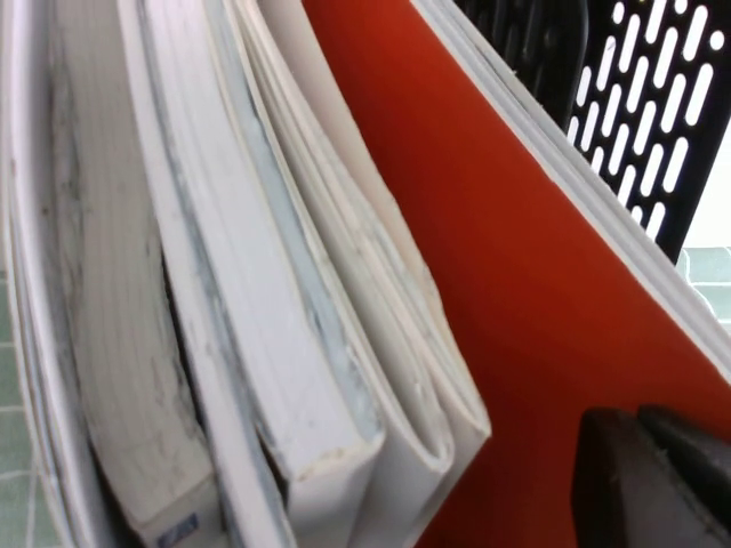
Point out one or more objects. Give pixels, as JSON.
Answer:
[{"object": "upright spines", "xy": [297, 343]}]

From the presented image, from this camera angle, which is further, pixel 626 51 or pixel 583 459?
pixel 626 51

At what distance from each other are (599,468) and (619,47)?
11.75 inches

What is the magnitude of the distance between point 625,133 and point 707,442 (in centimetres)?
28.5

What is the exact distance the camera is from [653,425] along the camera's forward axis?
10.5cm

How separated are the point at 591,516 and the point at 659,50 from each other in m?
0.28

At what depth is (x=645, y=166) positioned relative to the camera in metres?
0.34

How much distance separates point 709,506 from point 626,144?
296 mm

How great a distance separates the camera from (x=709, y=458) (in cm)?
9.4

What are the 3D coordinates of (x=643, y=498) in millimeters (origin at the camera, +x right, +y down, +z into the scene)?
(33, 26, 84)

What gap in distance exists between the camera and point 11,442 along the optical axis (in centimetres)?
37.8

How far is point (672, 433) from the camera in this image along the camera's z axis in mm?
101

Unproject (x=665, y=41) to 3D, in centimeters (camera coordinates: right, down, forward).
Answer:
(13.6, -11.0, 32.0)

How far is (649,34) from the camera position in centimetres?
32.8

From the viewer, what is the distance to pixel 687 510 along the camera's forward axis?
81mm

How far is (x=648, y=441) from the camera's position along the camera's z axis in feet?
0.32

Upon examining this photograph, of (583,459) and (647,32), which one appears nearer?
(583,459)
